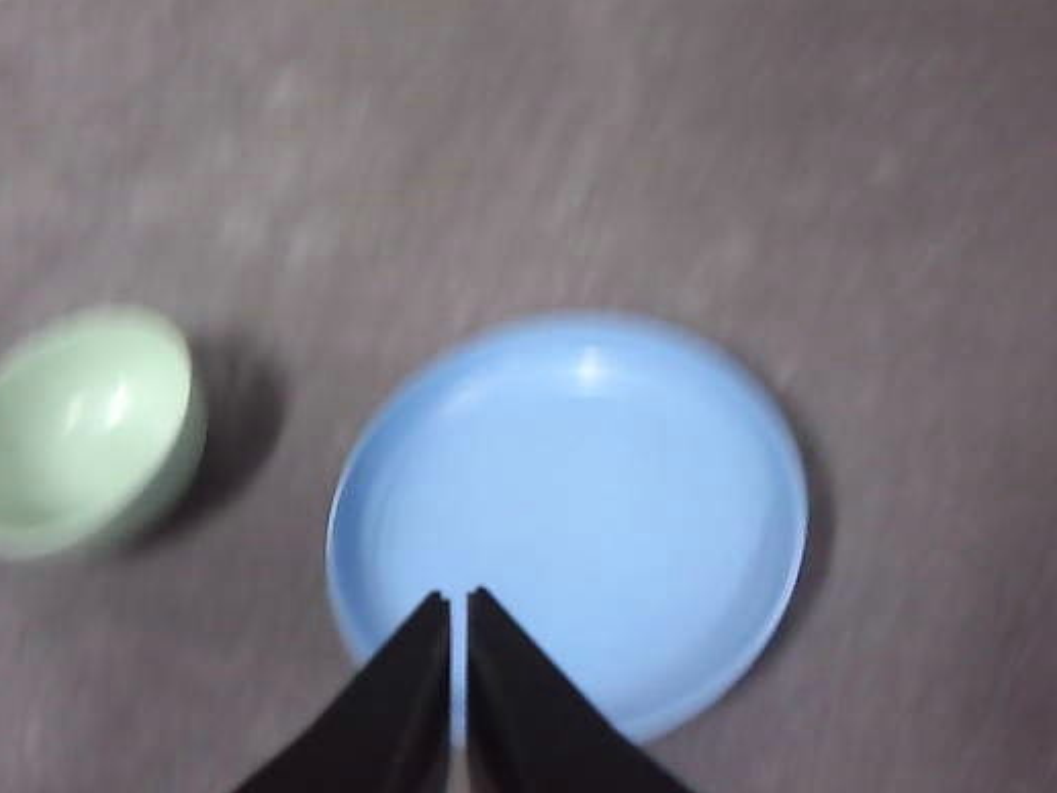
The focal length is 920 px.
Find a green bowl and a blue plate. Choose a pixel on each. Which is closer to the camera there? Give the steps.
Green bowl: pixel (76, 442), depth ≈ 50.8 cm
Blue plate: pixel (593, 469), depth ≈ 41.6 cm
Depths: 41.6 < 50.8
Answer: blue plate
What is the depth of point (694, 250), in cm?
47.4
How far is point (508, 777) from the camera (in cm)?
8.8
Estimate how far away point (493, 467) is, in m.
0.432
